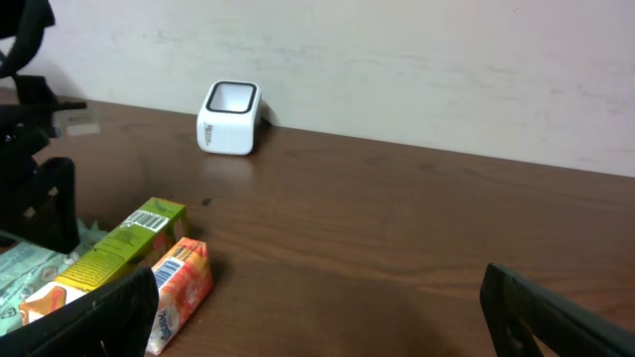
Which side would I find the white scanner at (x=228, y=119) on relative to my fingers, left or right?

Left.

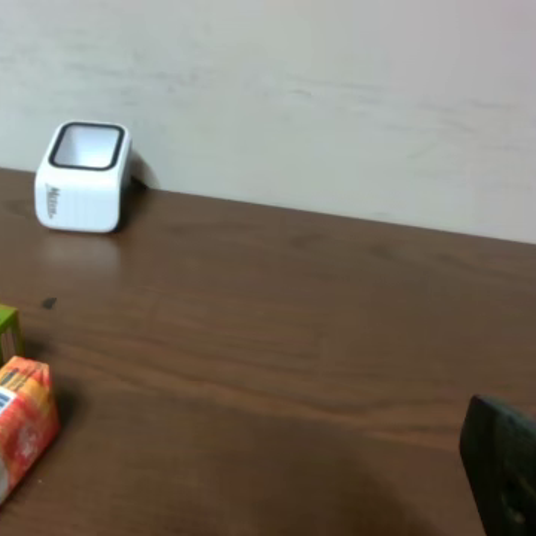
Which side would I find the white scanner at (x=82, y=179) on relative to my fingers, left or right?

Left.

